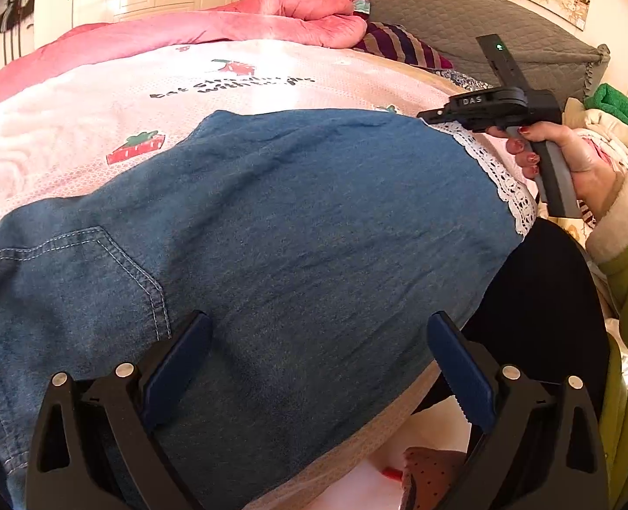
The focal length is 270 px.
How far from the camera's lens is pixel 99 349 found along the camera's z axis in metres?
0.074

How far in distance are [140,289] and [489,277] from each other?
0.206 m

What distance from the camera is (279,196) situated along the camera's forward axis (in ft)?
0.467

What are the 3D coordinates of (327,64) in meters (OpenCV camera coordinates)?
(0.026, -0.379, 0.438)

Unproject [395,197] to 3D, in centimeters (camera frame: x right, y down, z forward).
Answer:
(5.3, -3.7, 16.7)

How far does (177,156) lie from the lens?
0.135m

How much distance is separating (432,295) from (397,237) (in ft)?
0.126

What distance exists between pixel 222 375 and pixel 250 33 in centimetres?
82.5

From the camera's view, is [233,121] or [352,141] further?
[352,141]

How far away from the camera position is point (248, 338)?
0.100 metres

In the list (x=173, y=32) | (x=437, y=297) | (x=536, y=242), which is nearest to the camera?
(x=437, y=297)

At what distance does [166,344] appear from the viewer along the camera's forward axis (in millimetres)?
77

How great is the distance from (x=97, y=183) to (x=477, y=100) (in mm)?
344

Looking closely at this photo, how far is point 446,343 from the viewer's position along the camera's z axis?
0.290 feet

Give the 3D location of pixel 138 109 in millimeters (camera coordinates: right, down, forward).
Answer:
(-207, -167, 230)

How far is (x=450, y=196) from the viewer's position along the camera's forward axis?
0.187 meters

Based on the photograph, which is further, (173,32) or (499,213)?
(173,32)

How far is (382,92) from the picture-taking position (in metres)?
0.369

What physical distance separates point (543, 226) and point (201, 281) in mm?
333

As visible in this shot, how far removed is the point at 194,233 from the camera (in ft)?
0.376

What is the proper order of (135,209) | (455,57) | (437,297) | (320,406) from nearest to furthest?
(320,406)
(135,209)
(437,297)
(455,57)

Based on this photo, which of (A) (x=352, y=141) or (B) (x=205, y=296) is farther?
(A) (x=352, y=141)

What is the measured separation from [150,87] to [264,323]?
1.239ft
